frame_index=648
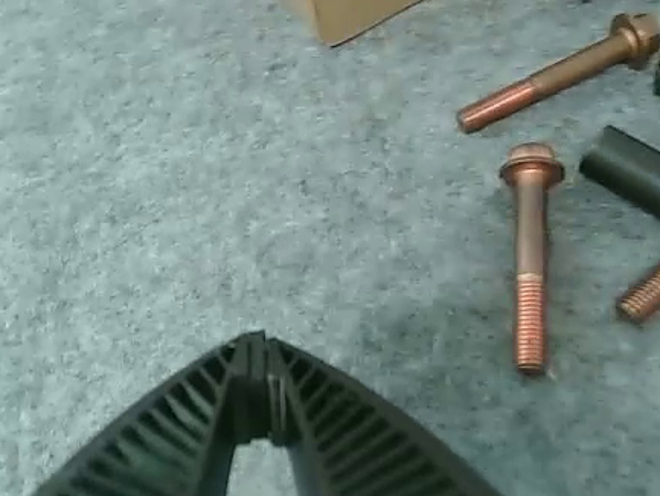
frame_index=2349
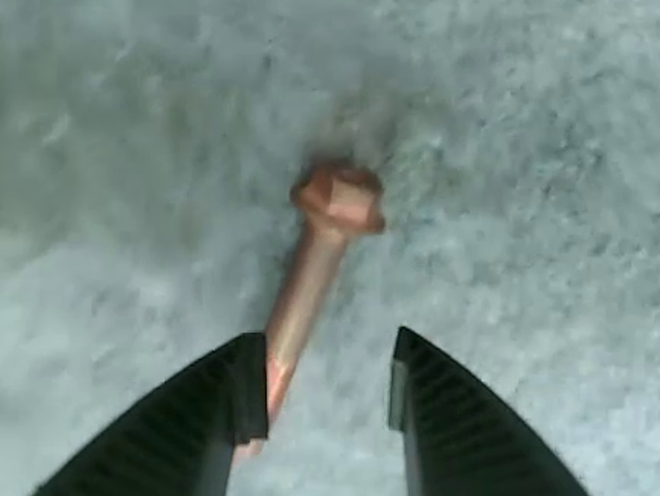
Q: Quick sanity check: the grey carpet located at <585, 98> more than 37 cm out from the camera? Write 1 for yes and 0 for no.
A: 0
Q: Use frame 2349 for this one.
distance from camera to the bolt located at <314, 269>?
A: ~15.3 cm
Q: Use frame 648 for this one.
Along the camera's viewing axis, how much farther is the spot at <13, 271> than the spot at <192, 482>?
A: ~16.4 cm
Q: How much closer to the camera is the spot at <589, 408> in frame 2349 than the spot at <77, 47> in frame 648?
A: 11.6 cm
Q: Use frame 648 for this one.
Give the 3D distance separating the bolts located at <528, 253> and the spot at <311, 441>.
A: ~13.8 cm
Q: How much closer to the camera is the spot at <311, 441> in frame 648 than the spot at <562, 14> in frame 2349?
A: 4.3 cm
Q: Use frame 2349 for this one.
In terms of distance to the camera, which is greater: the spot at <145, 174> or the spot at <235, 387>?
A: the spot at <145, 174>
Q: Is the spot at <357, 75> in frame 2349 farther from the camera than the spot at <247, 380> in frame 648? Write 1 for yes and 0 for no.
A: 1
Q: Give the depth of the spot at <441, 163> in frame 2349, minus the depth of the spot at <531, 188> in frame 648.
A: -7.3 cm
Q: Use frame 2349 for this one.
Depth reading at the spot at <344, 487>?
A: ~18.9 cm
